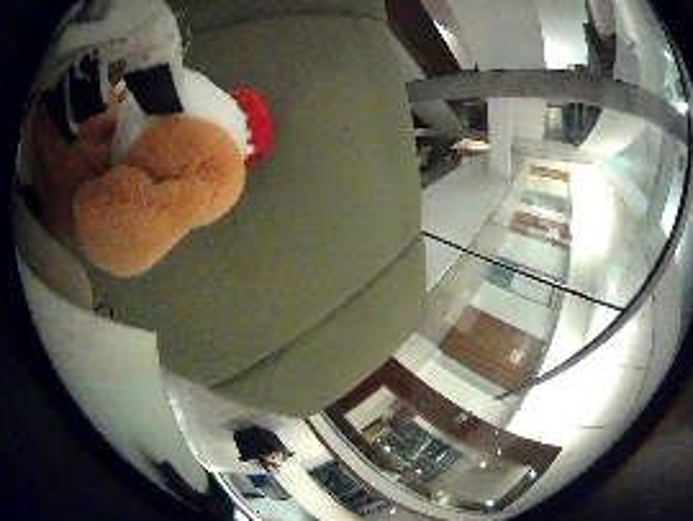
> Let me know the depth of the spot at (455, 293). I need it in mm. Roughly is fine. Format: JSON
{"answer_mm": 2230}
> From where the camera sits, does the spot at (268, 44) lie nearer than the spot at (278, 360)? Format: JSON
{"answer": true}
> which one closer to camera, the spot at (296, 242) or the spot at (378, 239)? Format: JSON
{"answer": "spot at (296, 242)"}
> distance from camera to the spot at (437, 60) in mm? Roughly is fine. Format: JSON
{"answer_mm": 2921}
